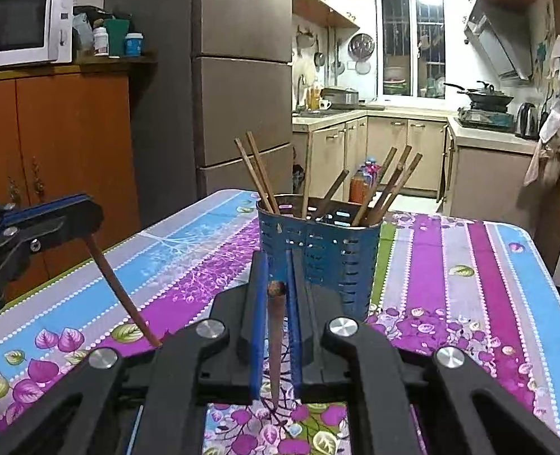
> Okay, the orange cabinet at pixel <17, 156> versus the tall grey refrigerator at pixel <219, 33>: which one's closer to the camera?
The orange cabinet, it seems.
> Okay, pixel <307, 297> versus the blue perforated utensil holder at pixel <320, 252>: which one's closer to the camera?
Pixel <307, 297>, it seems.
> Okay, pixel <188, 277> versus pixel <467, 131>: which one's closer to the camera?
Pixel <188, 277>, it seems.
> Okay, the white microwave at pixel <6, 24> versus pixel <542, 151>: which one's closer to the camera?
The white microwave at pixel <6, 24>, it seems.
> Okay, pixel <349, 288> versus pixel <200, 292>: which one's closer to the camera?
Pixel <349, 288>, it seems.
> what is distance between the blue perforated utensil holder at pixel <320, 252> and the tall grey refrigerator at pixel <219, 33>
No need to be exact.
They're about 87 cm apart.
> Check whether the distance from the camera to pixel <168, 157> exceeds 150 cm. (yes/no)
No.
